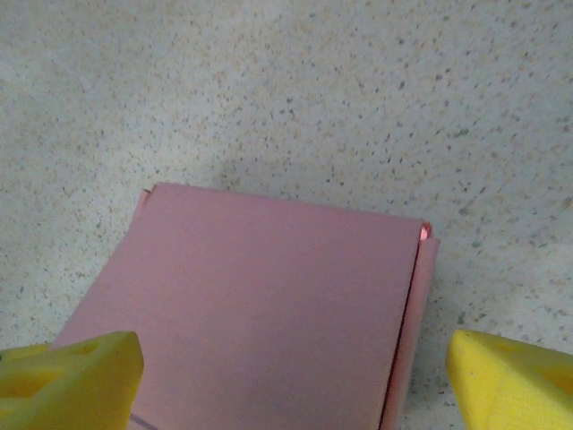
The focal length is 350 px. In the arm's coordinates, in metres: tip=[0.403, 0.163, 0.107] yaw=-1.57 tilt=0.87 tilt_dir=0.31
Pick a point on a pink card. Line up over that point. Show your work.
Pink card: pixel (273, 311)
Where the gripper would land: (330, 348)
Error right in the picture ~ -0.023 m
Error up in the picture ~ 0.014 m
Picture right, in the arm's axes = (cos(yaw), sin(yaw)) = (cos(-1.57), sin(-1.57)) = (0.001, -1.000)
Picture up, in the arm's axes = (-sin(yaw), cos(yaw)) = (1.000, 0.001)
Move = error right * picture right + error up * picture up = -0.023 * (0.001, -1.000) + 0.014 * (1.000, 0.001) = (0.014, 0.023) m
Goal = tip + move = (0.403, 0.163) + (0.014, 0.023) = (0.417, 0.186) m
Distance to move = sqrt(0.014**2 + 0.023**2) = 0.027 m
Lined up to begin with (within 0.02 m)? 0.027 >= 0.02, so no
